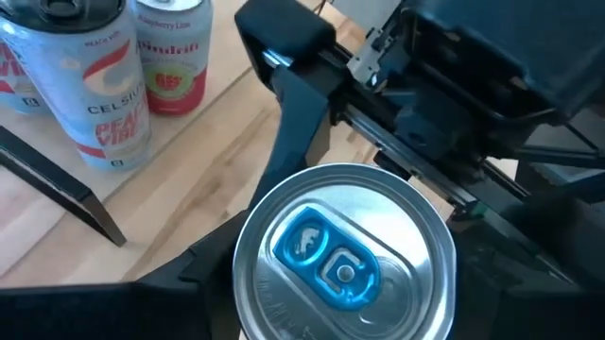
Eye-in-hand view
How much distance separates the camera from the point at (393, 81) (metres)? Roughly 0.127 metres
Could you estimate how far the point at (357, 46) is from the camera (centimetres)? Roughly 63.9 centimetres
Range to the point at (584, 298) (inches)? Roughly 1.8 inches
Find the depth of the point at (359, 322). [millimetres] Roughly 76 millimetres
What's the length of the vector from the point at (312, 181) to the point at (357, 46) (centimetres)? Roughly 62.4 centimetres
